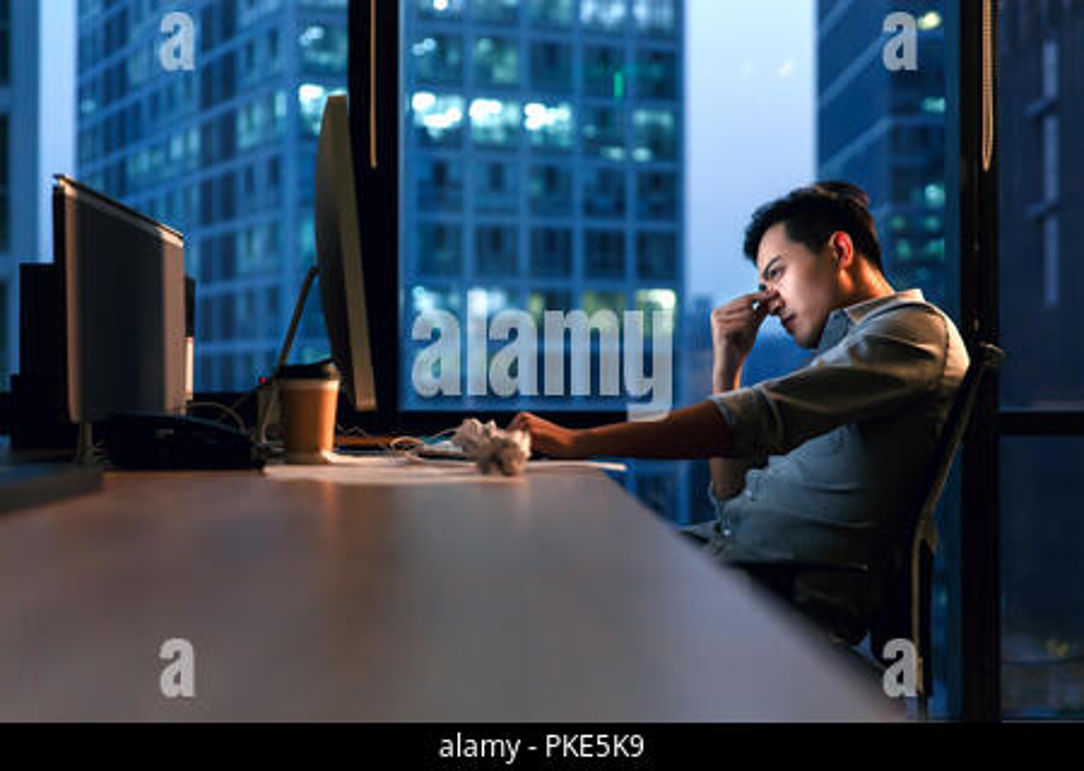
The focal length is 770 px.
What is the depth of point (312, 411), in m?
1.460
